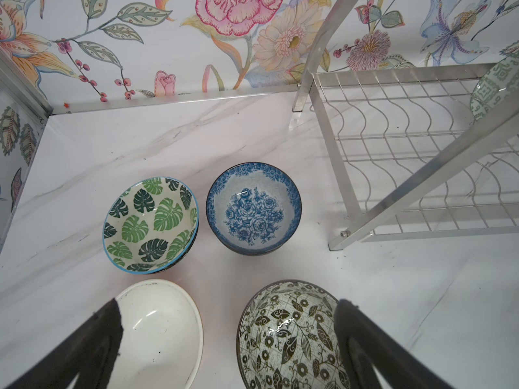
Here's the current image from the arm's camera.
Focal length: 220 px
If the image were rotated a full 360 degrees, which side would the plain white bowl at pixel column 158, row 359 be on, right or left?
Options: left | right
left
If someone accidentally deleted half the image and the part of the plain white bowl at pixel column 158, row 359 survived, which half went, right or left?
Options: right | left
right
